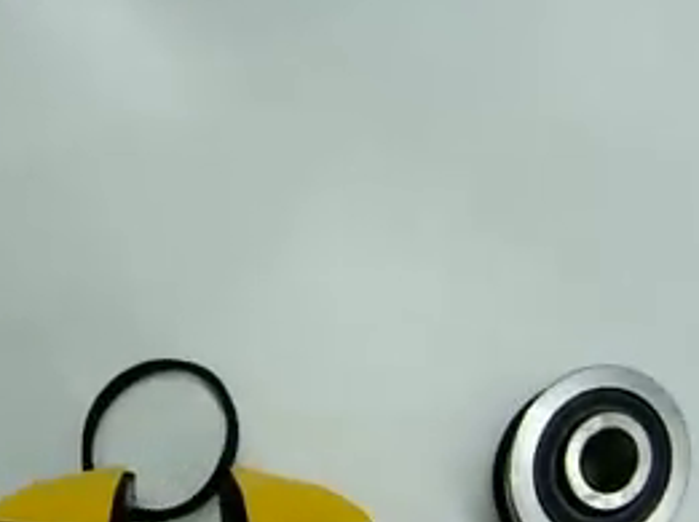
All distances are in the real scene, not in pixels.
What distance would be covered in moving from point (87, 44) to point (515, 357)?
23.6 cm

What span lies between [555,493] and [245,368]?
83 mm

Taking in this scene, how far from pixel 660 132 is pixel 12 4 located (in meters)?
0.363

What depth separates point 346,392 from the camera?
0.137m

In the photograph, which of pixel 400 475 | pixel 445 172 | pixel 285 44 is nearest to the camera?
pixel 400 475

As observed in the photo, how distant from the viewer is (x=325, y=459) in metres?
0.129

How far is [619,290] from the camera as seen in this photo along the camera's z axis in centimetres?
14.0

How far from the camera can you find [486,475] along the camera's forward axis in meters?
0.122

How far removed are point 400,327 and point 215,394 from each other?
0.050 m

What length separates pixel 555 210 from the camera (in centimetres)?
15.5

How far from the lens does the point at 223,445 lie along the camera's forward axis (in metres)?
0.132

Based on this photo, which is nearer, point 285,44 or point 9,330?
point 9,330

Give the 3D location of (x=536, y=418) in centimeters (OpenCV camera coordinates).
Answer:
(4.0, 3.2, 11.0)

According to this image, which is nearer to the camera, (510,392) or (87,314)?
(510,392)

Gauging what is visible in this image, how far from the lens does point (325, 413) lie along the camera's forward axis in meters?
0.135

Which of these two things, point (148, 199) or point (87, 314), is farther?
point (148, 199)

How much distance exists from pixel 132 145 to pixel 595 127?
163 millimetres

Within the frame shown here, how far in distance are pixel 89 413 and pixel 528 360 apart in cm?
11.5

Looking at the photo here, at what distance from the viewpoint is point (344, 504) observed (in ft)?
0.321

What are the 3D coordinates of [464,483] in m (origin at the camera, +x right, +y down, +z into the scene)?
(0.029, 0.050, 0.122)

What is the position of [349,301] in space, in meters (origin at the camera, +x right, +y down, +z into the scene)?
(0.000, 0.011, 0.150)

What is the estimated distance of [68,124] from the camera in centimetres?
20.7

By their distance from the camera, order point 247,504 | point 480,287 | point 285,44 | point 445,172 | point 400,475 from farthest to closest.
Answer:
point 285,44 → point 445,172 → point 480,287 → point 400,475 → point 247,504
